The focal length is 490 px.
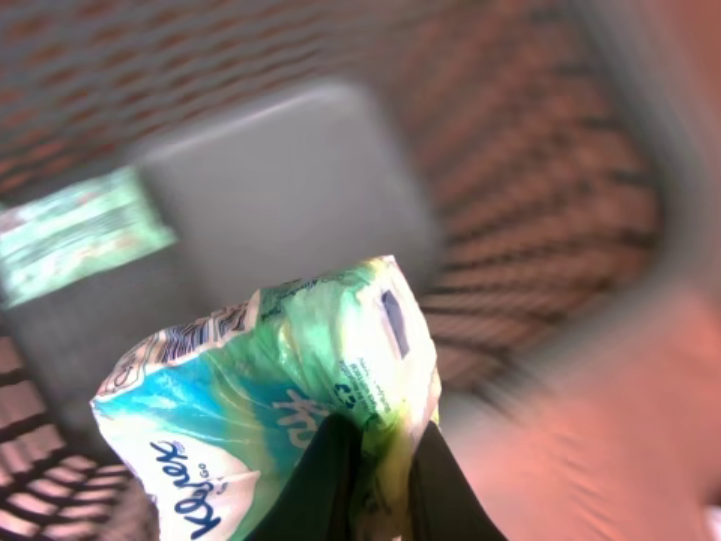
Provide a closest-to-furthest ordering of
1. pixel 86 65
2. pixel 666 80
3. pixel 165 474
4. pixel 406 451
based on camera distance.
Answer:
pixel 406 451, pixel 165 474, pixel 666 80, pixel 86 65

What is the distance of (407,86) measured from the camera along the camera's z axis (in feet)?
1.36

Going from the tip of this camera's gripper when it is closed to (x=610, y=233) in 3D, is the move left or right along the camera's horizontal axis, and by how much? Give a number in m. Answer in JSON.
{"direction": "right", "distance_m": 0.144}

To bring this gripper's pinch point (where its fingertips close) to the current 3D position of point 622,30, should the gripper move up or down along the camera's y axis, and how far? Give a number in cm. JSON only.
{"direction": "up", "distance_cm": 15.3}

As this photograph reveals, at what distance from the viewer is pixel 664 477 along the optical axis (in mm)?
519

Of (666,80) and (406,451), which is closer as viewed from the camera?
(406,451)

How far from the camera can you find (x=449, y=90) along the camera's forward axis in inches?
14.63

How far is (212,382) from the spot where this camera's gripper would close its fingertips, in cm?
3.4

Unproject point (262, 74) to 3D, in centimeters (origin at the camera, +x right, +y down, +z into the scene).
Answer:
(-8.0, -16.0, 40.0)

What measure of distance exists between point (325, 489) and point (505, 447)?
0.47 m

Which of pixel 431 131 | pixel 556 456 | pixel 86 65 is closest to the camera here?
pixel 86 65

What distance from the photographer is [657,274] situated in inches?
9.31

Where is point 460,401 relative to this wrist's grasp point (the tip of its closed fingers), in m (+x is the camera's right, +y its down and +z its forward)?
(0.039, 0.020, 0.103)

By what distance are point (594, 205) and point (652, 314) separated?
0.308ft

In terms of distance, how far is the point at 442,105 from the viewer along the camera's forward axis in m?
0.39

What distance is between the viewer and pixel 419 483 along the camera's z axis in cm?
6.8

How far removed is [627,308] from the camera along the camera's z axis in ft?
0.73

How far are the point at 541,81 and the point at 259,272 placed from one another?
264mm

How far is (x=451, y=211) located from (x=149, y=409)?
369 millimetres

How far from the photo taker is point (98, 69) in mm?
309

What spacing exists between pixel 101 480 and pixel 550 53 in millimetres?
398

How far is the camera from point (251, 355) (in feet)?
0.31

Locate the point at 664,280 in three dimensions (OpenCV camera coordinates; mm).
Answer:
(148, 5, 230)

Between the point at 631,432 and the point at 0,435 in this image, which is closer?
the point at 0,435

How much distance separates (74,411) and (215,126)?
25.4 centimetres

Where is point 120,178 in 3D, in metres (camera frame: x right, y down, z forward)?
(-0.183, -0.071, 0.379)

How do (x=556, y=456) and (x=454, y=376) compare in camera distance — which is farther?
(x=556, y=456)
